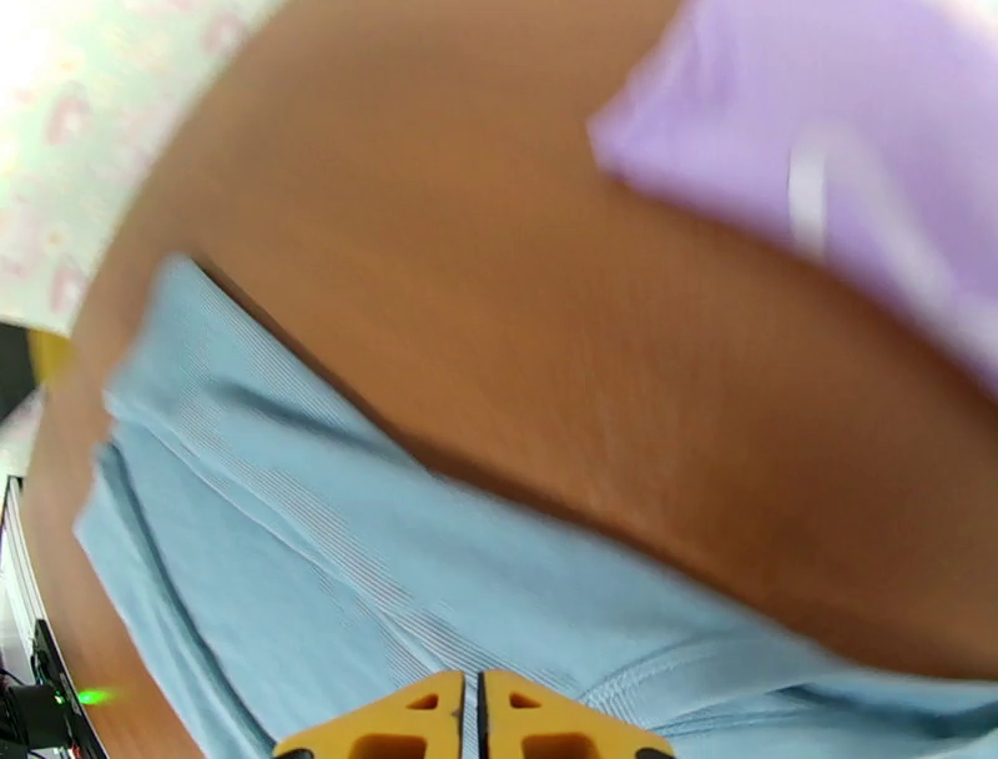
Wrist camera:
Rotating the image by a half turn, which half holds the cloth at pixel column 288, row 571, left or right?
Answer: Right
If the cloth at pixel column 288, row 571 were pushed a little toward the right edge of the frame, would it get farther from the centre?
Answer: No
